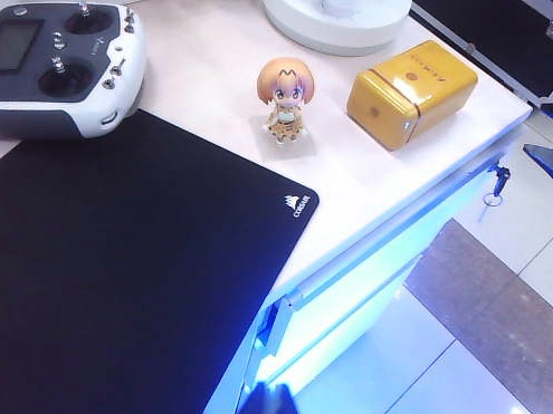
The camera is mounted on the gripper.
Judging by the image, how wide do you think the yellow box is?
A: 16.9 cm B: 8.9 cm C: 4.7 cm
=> B
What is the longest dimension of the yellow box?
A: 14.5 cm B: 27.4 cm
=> A
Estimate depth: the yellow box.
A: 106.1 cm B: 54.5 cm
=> B
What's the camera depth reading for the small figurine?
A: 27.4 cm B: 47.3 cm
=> B
